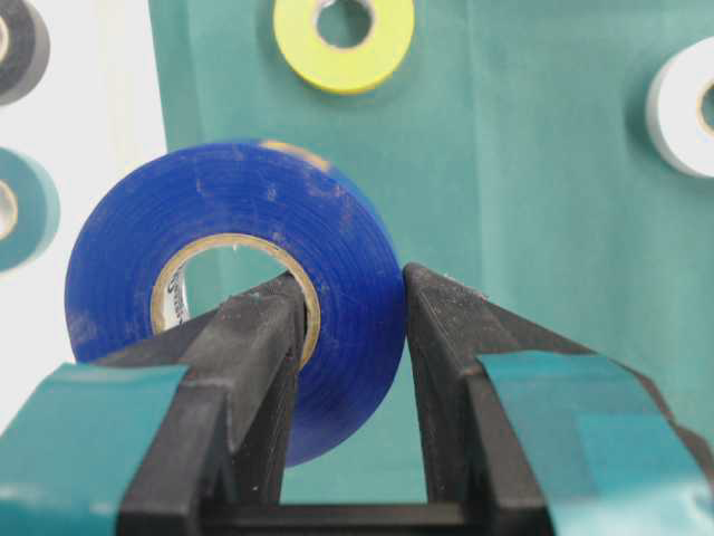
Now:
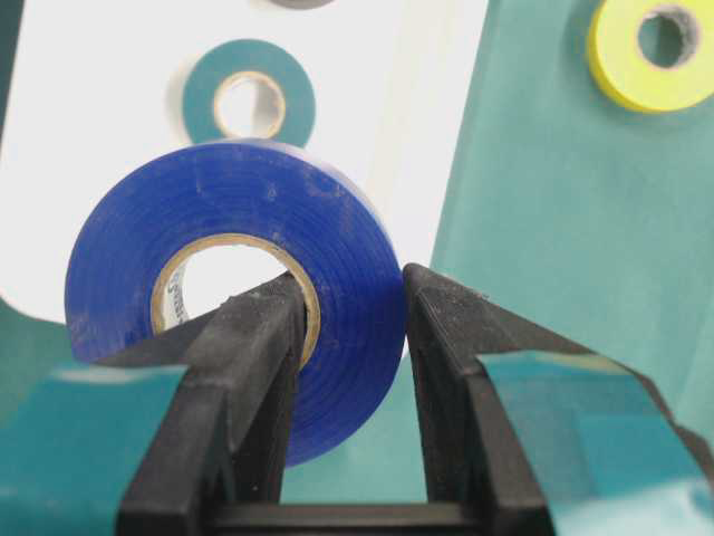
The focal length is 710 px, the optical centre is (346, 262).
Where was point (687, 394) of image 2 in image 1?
hidden
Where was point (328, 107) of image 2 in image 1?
[67, 183]
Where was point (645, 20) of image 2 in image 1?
[322, 11]
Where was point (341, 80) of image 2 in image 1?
[71, 155]
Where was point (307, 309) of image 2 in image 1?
moved
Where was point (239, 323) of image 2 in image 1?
on the gripper
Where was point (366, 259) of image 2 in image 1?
moved
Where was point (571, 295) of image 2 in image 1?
hidden
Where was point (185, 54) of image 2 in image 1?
out of view
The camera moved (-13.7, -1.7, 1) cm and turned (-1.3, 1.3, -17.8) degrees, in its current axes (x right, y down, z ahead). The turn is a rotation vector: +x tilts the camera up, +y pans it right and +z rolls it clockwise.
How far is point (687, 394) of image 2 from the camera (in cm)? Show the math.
Match in image 1: hidden, so can't triangulate
Depth: about 40.8 cm
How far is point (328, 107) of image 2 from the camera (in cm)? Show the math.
Match in image 1: (67, 183)
Lens distortion: small
With the camera's turn undone = (67, 183) rotated by (1.3, -1.3, 17.8) degrees = (88, 81)
Shift in x = 88 - 328 = -240 px
Pixels from centre = 88 - 346 = -258 px
Depth = (focal length * move right - pixels from centre * move ahead) / shift = (710 * (-13.7) - (-258) * 1) / (-240) = (-9727 - (-258)) / (-240) = -9469 / (-240) = 39.5 cm
